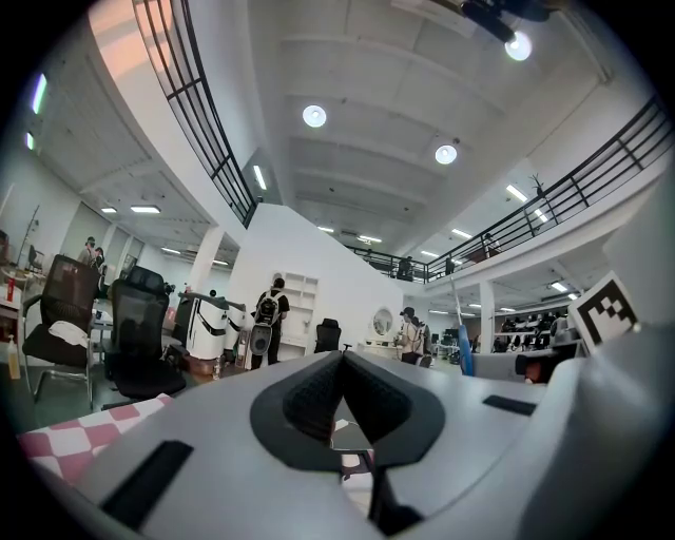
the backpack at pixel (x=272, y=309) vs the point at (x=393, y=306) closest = The backpack at pixel (x=272, y=309).
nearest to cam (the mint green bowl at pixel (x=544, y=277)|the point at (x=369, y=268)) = Not visible.
